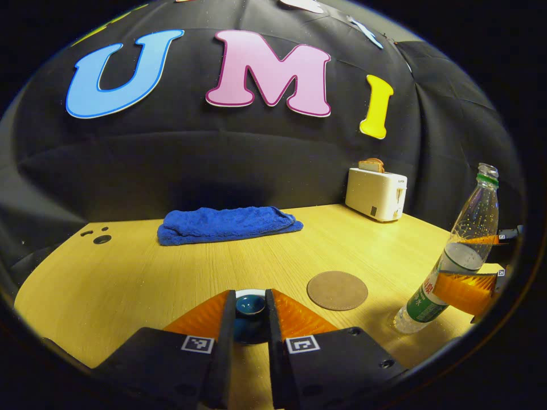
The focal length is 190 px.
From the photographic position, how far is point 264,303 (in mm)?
122

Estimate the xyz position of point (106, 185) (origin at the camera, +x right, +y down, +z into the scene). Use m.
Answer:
(-0.454, -0.065, 0.350)

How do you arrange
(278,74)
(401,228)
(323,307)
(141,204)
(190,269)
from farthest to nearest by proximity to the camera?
(401,228)
(141,204)
(278,74)
(190,269)
(323,307)

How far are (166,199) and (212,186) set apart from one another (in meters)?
0.143

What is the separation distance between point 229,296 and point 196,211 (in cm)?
43.0

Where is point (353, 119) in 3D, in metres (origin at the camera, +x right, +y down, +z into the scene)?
(0.284, -0.327, 0.527)

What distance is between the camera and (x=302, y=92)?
0.431 m

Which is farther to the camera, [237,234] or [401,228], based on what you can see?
[401,228]

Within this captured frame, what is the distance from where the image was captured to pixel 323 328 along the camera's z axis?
0.257 feet

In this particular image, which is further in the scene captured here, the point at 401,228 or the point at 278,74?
the point at 401,228

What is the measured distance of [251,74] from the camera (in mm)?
365

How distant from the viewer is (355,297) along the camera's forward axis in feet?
0.707

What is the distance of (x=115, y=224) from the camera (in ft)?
1.332

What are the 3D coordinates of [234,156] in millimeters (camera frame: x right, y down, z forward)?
(-100, -145, 465)

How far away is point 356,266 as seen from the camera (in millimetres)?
301

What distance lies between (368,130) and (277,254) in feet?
1.914

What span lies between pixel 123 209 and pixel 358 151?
31.85 inches

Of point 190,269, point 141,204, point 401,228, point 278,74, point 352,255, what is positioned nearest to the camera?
point 190,269

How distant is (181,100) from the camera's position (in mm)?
332

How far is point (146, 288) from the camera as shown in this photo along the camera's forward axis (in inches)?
8.02

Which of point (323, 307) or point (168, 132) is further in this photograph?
point (168, 132)

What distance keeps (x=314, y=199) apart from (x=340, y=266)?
0.374m

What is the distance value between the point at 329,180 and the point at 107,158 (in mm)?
692
